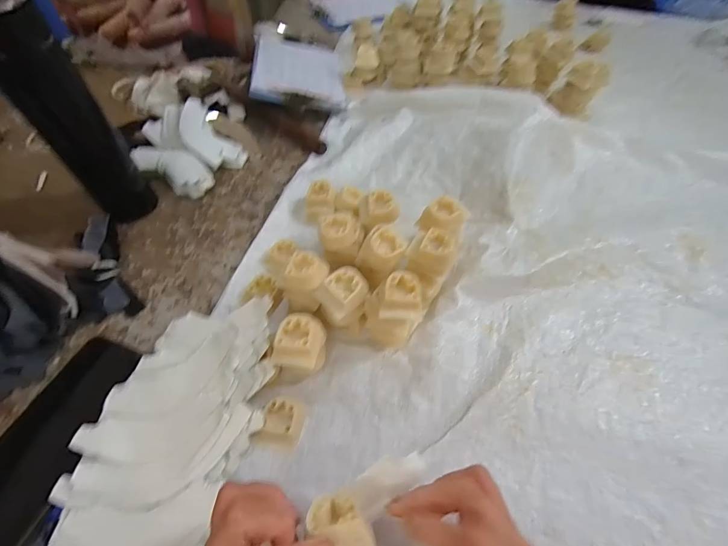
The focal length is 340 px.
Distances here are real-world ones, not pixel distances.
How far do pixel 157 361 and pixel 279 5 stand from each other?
83.3 cm

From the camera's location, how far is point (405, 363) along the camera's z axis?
337mm

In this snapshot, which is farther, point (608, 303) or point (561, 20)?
point (561, 20)

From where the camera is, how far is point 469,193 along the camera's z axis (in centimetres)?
44.7

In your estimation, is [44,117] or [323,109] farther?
[323,109]

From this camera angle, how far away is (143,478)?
26.7cm

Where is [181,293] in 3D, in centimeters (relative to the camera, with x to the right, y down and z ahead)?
(-20.3, 2.2, 38.2)

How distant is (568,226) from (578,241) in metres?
0.031

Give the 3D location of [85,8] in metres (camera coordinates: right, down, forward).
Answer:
(-0.461, -0.437, 0.570)

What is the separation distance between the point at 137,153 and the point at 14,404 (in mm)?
321

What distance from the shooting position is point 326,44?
700mm

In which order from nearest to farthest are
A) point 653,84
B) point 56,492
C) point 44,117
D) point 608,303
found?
point 56,492 → point 44,117 → point 608,303 → point 653,84

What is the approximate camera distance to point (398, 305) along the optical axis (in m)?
0.296

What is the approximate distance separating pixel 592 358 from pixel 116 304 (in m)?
0.498

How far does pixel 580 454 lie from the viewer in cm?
30.1

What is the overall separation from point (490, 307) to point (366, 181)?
0.789 ft

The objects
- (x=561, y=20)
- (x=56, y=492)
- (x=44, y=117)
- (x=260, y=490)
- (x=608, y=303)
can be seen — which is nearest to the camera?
(x=260, y=490)

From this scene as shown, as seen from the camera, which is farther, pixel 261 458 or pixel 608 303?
pixel 608 303

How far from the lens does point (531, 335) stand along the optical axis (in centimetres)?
35.7

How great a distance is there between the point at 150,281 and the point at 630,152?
69.1 centimetres

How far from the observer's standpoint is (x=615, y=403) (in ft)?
1.061

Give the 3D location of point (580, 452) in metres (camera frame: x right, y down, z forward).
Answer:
(0.189, 0.157, 0.302)

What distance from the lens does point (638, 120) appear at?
573 mm
